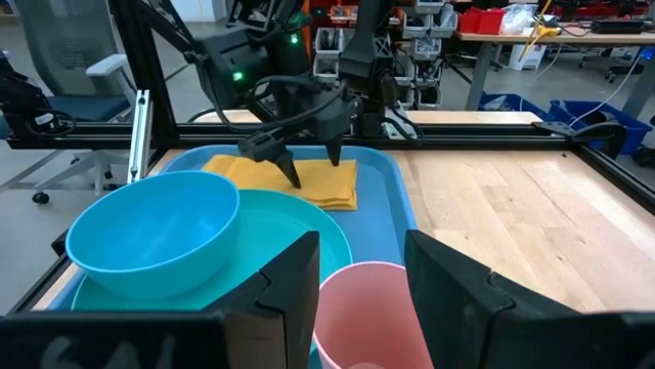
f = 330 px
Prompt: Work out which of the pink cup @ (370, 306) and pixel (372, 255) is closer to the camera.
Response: the pink cup @ (370, 306)

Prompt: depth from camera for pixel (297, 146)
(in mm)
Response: roughly 546 mm

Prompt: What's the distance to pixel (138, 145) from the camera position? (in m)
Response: roughly 0.509 m

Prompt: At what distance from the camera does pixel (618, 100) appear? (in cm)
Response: roughly 272.9 cm

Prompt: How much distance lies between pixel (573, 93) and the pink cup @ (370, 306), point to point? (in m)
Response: roughly 3.888 m

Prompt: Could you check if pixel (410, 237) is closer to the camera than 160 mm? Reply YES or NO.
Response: YES

